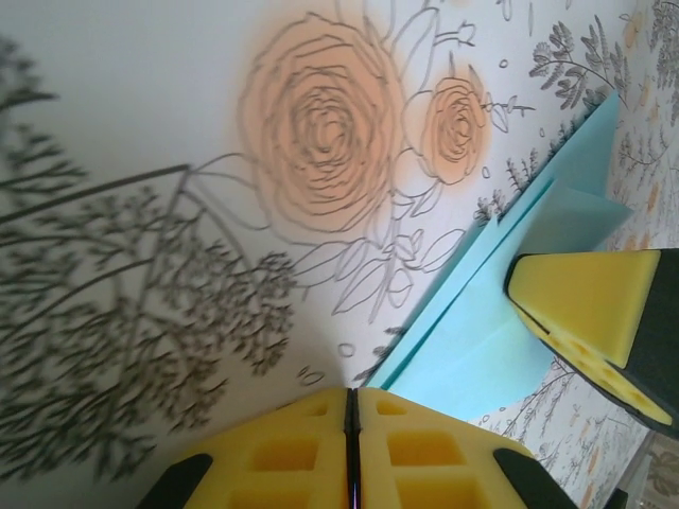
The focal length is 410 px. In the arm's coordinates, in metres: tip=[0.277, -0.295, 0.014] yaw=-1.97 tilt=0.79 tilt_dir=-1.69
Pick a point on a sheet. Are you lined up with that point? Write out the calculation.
Sheet: pixel (467, 350)
Where the gripper would land if lowered straight down: (344, 402)
Offset right in the image ≈ 0.052 m
Offset up in the image ≈ -0.006 m (as if seen from straight overhead; perspective puts the point's pixel above the landing spot)
Image right, in the arm's axes = (cos(yaw), sin(yaw)) = (cos(-1.97), sin(-1.97)) = (-0.389, -0.921)
Image up, in the arm's axes = (-sin(yaw), cos(yaw)) = (0.921, -0.389)
Move = offset right * image right + offset up * image up = 0.052 * (-0.389, -0.921) + (-0.006) * (0.921, -0.389) = (-0.026, -0.046) m
Goal = tip + move = (0.277, -0.295) + (-0.026, -0.046) = (0.251, -0.341) m
Distance to move = sqrt((-0.026)^2 + (-0.046)^2) = 0.053 m
Lined up (within 0.02 m)? 0.053 >= 0.02, so no
